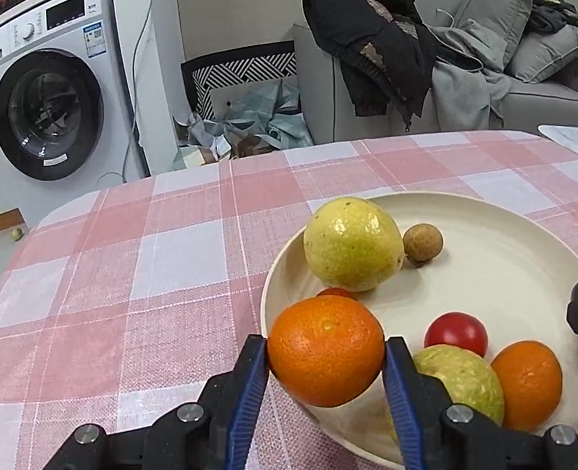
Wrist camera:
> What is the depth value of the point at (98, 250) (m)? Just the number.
0.275
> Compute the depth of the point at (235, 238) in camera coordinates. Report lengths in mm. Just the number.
268
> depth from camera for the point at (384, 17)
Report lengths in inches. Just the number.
32.3
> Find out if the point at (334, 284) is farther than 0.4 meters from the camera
no
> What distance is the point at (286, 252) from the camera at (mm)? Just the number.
204
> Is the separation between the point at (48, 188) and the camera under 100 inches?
yes
